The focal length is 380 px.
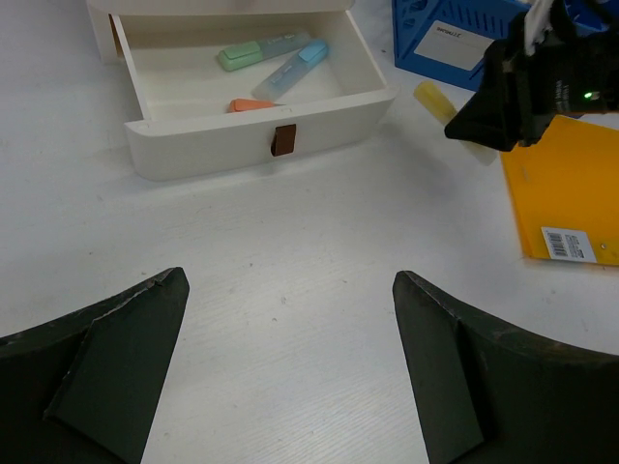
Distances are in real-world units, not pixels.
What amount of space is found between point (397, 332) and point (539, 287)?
7.92 inches

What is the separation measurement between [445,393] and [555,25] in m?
0.34

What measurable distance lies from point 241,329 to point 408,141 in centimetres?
30.4

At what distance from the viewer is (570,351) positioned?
70 millimetres

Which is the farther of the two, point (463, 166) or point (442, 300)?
point (463, 166)

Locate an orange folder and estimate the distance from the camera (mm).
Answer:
(571, 193), 512 mm

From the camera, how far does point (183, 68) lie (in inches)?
16.20

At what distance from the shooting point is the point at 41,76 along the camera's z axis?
369 millimetres

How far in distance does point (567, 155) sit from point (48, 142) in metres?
0.65

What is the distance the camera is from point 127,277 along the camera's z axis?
326mm

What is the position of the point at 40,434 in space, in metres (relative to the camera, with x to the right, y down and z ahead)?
(-0.050, 0.038, 0.071)

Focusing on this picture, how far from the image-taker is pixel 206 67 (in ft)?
1.38

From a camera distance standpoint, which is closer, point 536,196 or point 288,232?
point 288,232

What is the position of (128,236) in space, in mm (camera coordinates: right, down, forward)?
(-156, 1, 338)

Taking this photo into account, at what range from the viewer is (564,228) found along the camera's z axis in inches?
18.91

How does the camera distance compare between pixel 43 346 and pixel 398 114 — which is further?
pixel 398 114

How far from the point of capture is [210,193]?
374 millimetres

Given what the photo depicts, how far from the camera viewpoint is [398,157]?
1.498 feet

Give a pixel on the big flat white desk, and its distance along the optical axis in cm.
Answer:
(291, 222), 38.7 cm
